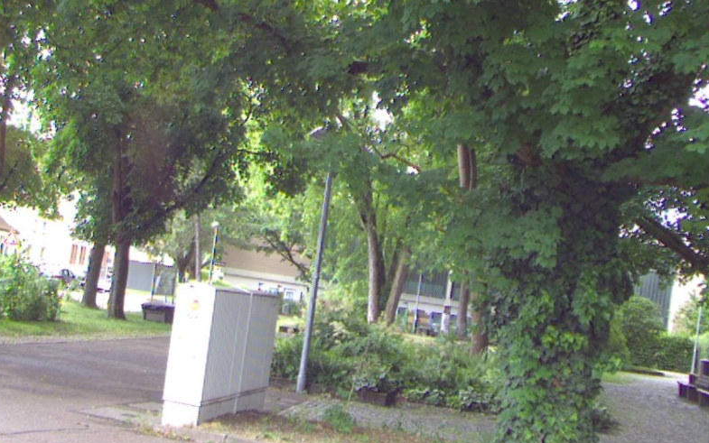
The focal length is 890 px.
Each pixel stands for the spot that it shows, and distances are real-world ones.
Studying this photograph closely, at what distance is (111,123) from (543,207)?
14.5m

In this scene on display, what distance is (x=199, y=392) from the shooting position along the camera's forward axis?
8159mm

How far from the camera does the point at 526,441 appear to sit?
865 centimetres

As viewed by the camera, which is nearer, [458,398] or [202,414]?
[202,414]

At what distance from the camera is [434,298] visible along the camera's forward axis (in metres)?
69.5

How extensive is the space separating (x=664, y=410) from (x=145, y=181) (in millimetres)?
14568

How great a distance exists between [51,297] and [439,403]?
11561mm

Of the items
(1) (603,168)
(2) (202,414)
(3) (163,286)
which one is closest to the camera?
(2) (202,414)

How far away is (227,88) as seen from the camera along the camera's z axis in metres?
10.2

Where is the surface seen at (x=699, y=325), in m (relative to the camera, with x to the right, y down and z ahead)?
(23.15, 6.86, 63.18)

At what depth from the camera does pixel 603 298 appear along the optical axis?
25.9 feet

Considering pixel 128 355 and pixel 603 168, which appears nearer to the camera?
pixel 603 168

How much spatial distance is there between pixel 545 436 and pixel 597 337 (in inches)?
41.4

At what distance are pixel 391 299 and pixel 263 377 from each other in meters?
32.4

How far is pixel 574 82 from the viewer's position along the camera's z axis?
6.33 m

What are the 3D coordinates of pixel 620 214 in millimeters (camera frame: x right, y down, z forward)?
(2537, -58, 8989)

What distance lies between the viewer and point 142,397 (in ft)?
35.7

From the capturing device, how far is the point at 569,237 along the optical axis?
28.6 feet

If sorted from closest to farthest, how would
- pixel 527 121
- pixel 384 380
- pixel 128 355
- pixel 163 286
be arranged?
pixel 527 121, pixel 384 380, pixel 128 355, pixel 163 286

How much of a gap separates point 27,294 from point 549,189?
15.9 metres

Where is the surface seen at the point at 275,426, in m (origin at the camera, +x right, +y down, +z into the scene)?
(-0.80, 1.96, 8.70)

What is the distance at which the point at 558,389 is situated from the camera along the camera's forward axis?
8.72m

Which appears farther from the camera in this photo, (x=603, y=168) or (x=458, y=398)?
(x=458, y=398)
